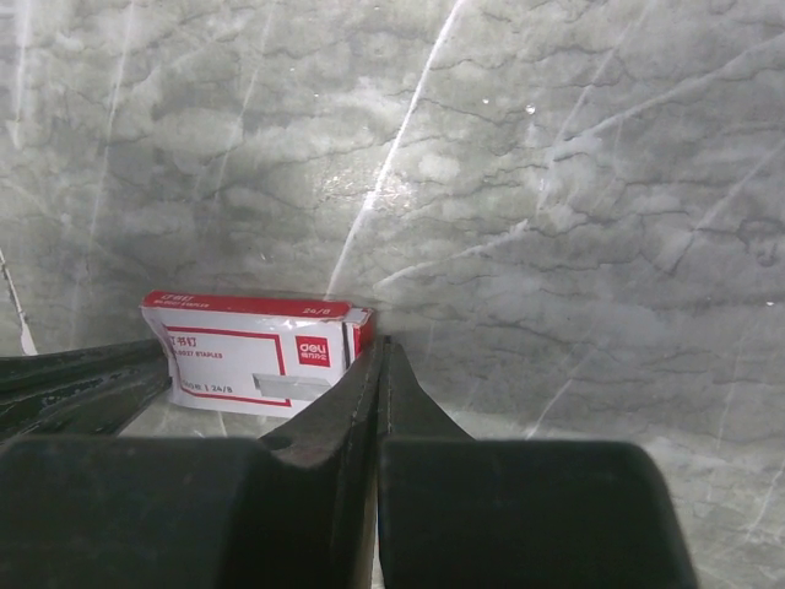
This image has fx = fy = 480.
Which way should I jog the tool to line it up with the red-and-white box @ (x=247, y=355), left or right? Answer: Left, judging by the image.
